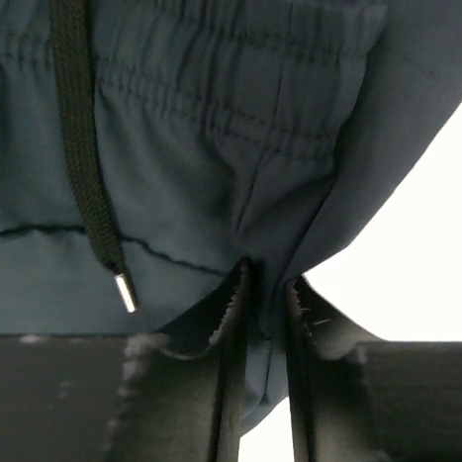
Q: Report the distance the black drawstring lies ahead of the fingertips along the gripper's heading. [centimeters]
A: about 3.6 cm
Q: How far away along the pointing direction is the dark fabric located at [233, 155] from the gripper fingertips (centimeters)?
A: about 1.9 cm
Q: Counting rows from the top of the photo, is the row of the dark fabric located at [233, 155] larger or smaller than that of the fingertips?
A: smaller
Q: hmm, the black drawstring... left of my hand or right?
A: left
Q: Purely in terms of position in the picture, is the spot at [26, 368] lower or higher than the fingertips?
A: lower
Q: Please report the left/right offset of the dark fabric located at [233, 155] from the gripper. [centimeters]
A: left: 0.8 cm
